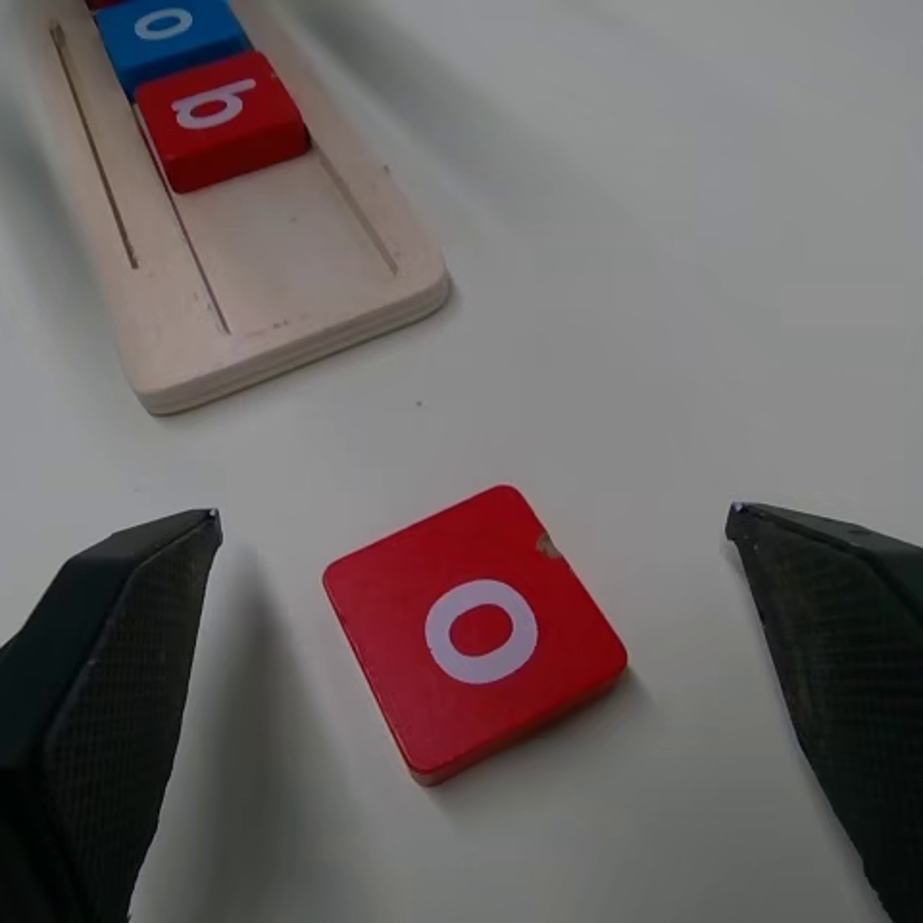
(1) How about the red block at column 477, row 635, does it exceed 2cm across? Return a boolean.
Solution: true
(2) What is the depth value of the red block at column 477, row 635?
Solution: About 10.3cm from the camera.
